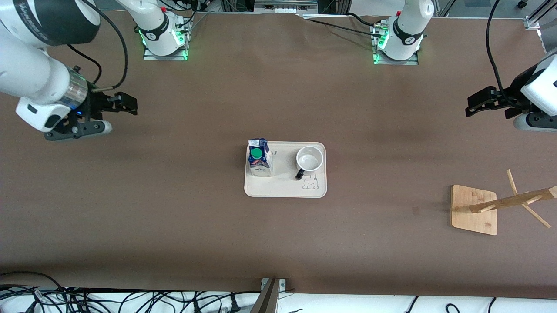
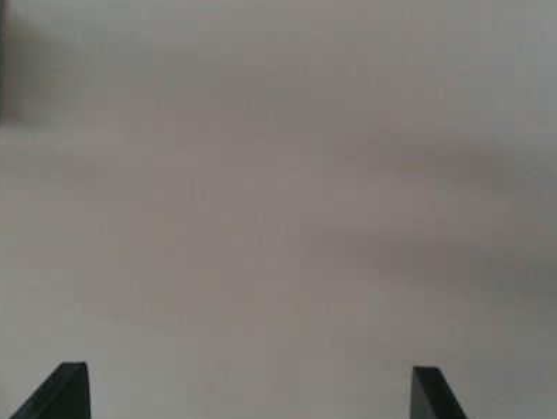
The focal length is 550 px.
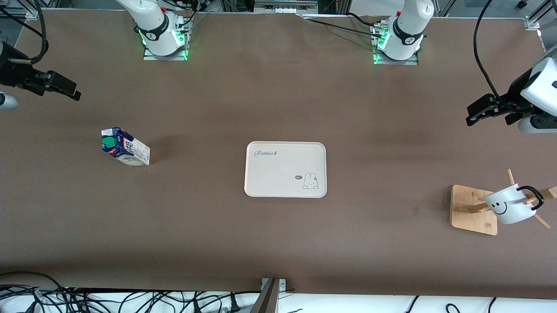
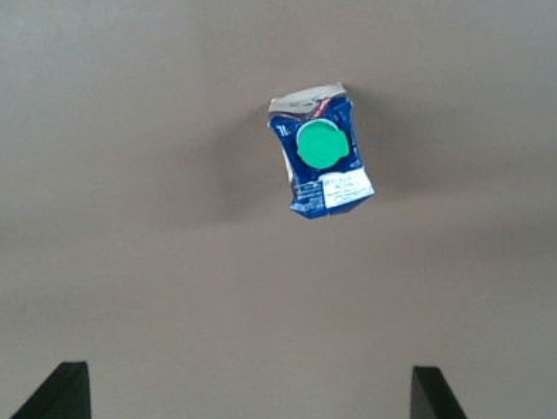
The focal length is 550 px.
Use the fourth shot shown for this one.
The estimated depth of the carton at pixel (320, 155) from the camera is 0.374 m.
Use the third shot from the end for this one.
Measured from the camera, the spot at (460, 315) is 0.559 m away.
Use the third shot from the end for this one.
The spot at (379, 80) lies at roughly 0.479 m from the camera.
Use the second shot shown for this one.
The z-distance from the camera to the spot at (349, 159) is 0.508 m.
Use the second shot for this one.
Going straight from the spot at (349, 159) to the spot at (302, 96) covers 0.073 m.
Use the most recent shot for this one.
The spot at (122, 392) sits 0.672 m from the camera.
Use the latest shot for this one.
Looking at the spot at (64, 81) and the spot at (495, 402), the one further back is the spot at (495, 402).
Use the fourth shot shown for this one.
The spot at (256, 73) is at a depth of 0.555 m.
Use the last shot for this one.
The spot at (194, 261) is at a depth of 0.619 m.
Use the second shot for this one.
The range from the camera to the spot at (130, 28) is 0.480 m.
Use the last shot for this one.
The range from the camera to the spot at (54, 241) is 0.620 m.
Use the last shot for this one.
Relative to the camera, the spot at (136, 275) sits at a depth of 0.627 m.
